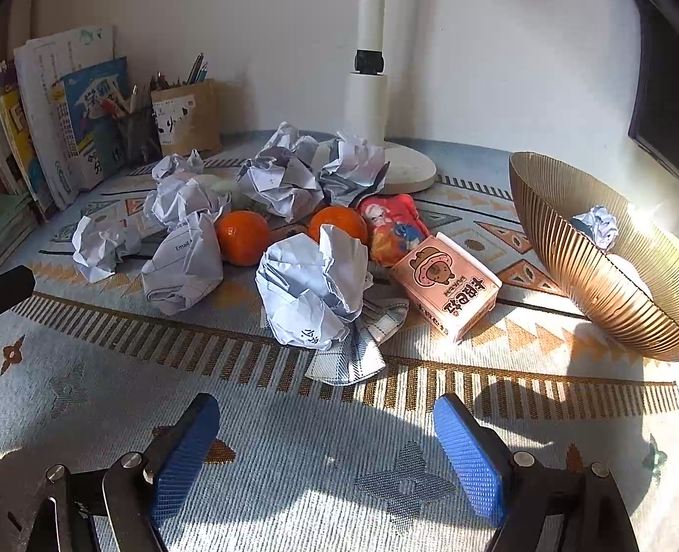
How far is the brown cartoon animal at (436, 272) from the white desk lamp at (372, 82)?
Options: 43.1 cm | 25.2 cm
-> 25.2 cm
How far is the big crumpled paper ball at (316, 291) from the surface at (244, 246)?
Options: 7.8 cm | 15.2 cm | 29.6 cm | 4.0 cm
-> 7.8 cm
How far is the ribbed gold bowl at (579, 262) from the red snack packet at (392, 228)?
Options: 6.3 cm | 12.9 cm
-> 12.9 cm
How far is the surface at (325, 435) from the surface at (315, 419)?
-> 0.9 cm
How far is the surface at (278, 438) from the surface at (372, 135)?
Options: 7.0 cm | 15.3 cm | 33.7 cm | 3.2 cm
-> 33.7 cm
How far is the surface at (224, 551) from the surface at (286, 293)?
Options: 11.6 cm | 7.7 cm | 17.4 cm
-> 11.6 cm
